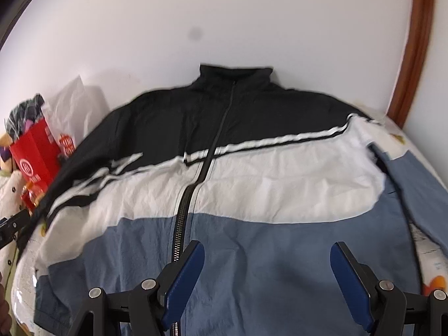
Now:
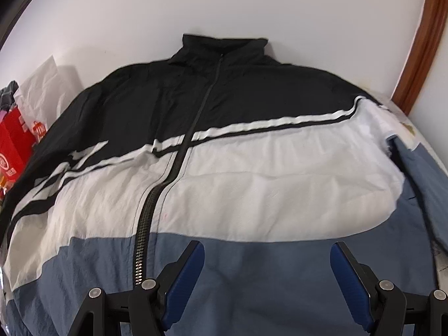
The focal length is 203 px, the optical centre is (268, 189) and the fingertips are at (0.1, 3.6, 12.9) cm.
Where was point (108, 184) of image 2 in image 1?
[150, 183]
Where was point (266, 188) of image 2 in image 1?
[272, 185]
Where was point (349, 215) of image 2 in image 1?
[336, 205]
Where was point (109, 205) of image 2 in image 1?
[153, 196]
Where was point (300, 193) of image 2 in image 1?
[298, 189]
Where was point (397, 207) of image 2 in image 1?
[379, 200]
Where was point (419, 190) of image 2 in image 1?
[398, 186]
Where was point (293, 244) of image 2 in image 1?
[292, 226]
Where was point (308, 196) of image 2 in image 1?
[304, 191]
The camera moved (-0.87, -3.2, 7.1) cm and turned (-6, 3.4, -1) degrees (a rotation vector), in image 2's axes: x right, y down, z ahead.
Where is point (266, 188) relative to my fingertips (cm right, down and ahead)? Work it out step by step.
In image 1: (272, 185)
Lens distortion: small
Corrected for the turn = (272, 185) rotated by (6, -3.4, 1) degrees = (260, 164)
Shift in y = 164 − 188 = -24 px
Pixels from centre = 164 − 189 = -25 px
Depth = (focal length × move down − pixels from centre × move ahead) / shift = (203 × (-3.2) − (-25) × 7.1) / (-24) = (-649.6 − (-177.5)) / (-24) = -472.1 / (-24) = 19.7 cm
Right of the camera = (x − centre x) × depth / focal length = (266 − 268) × 19.7 / 203 = -0.2 cm
Down from the camera = (y − centre y) × depth / focal length = (188 − 189) × 19.7 / 203 = -0.1 cm
From the fingertips = (right, down, depth) − fingertips = (-0.2, -0.1, 19.7) − (0.1, 3.6, 12.9) = (-0.3, -3.7, 6.8) cm
Between the fingers? no
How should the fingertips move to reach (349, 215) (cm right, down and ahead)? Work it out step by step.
In image 1: (336, 205)
Lens distortion: small
Corrected for the turn = (336, 205) rotated by (6, -3.4, 1) degrees = (323, 185)
Shift in y = 185 − 215 = -30 px
Pixels from centre = 185 − 189 = -4 px
Depth = (focal length × move down − pixels from centre × move ahead) / shift = (203 × (-3.2) − (-4) × 7.1) / (-30) = (-649.6 − (-28.4)) / (-30) = -621.2 / (-30) = 20.7 cm
Right of the camera ≈ 8.8 cm
Down from the camera ≈ 2.8 cm
From the fingertips = (right, down, depth) − fingertips = (8.8, 2.8, 20.7) − (0.1, 3.6, 12.9) = (8.7, -0.8, 7.8) cm
Between the fingers? no
